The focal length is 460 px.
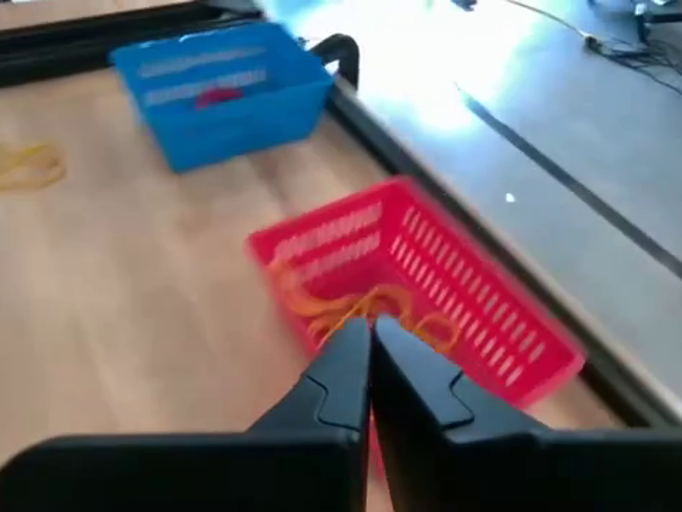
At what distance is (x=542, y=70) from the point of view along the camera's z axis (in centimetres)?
236.0

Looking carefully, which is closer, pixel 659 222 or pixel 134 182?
pixel 134 182

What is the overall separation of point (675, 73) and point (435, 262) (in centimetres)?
293.5

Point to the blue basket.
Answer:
(222, 91)

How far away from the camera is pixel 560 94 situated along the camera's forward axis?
222.5 centimetres

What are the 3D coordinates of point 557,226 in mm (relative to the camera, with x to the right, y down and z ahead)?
(766, -103, 1648)

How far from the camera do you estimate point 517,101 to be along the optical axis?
7.072 feet

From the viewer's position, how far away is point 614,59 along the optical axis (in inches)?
99.05

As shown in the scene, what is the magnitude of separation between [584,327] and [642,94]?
2.56 meters

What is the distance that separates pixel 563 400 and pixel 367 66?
221.1cm

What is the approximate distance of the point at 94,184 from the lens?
350mm

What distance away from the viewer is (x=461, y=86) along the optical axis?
2197 mm

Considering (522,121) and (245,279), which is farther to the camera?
(522,121)

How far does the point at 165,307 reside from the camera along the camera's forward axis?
287 millimetres

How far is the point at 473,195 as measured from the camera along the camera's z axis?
171.0 centimetres

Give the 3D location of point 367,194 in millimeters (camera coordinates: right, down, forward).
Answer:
(16, -38, 288)

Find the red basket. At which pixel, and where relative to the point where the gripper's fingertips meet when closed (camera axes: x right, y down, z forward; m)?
[435,299], offset (0.053, 0.009, 0.191)

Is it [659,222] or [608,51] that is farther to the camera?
[608,51]

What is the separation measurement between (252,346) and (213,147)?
6.68 inches
